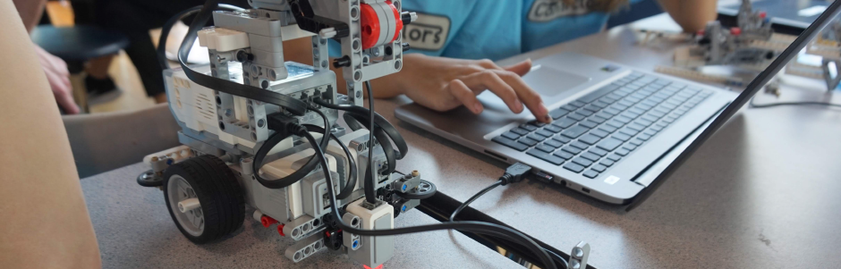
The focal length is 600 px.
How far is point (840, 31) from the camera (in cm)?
88.5
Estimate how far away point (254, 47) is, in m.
0.440
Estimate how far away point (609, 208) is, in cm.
57.0
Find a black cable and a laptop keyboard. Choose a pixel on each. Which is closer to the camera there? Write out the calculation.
Black cable: at (370, 150), depth ≈ 44.7 cm
Laptop keyboard: at (606, 122), depth ≈ 72.0 cm
Comparison: 44.7 < 72.0
Closer to the camera: black cable
